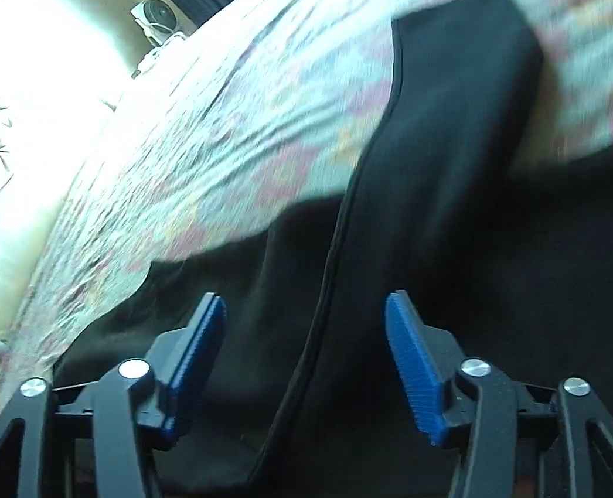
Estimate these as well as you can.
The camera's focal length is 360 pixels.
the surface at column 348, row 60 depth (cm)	38
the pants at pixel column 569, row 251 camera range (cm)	16
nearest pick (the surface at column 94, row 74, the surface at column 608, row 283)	surface at column 608, row 283
